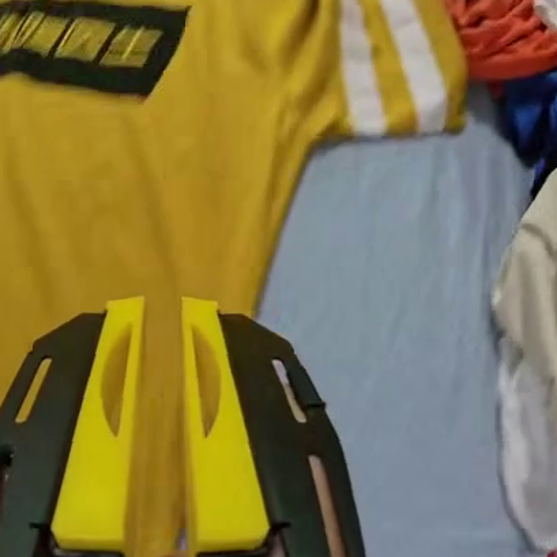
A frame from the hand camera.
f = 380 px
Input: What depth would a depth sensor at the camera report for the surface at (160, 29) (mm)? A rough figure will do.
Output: 339
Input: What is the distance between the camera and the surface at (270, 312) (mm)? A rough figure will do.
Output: 305
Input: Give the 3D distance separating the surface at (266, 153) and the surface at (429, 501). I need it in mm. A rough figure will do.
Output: 336
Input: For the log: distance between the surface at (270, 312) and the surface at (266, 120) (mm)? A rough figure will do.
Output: 172
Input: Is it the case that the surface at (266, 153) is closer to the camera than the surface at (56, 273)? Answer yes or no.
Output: No
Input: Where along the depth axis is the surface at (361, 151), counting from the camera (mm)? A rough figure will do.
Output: 348
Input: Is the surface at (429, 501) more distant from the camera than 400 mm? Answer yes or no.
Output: No
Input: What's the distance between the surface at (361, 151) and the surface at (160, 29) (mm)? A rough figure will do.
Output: 237
